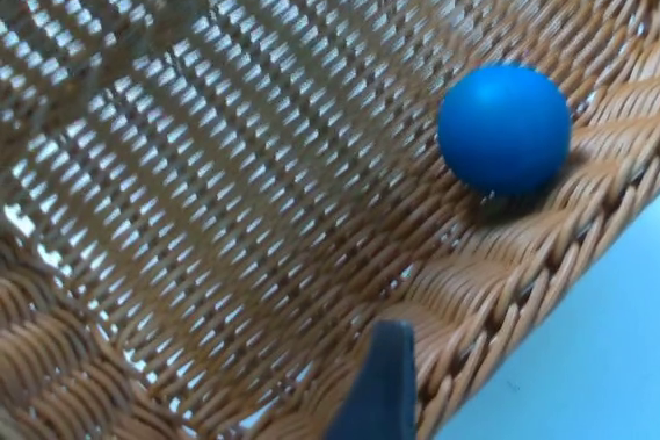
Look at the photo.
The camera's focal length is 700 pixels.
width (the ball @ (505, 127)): 4.6 cm
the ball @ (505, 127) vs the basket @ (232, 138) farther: the basket
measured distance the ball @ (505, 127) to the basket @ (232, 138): 10.3 cm
